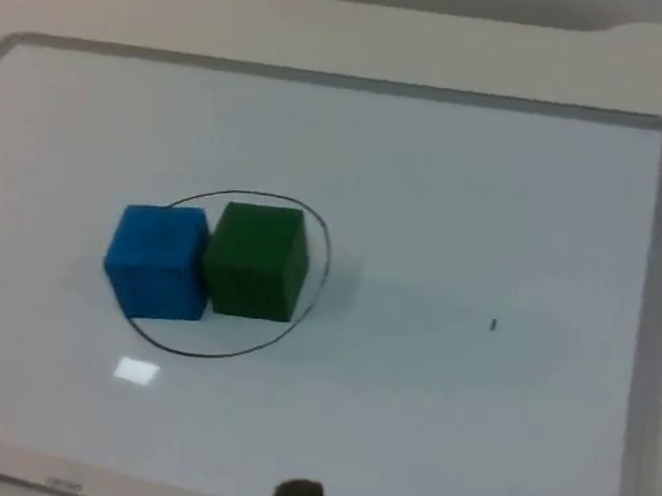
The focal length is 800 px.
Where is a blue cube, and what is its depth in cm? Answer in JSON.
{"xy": [151, 264], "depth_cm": 46.2}
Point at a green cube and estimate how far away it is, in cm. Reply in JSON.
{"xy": [256, 261], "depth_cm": 45.9}
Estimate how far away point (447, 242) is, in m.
0.533
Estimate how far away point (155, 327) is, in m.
0.499
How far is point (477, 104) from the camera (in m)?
0.629
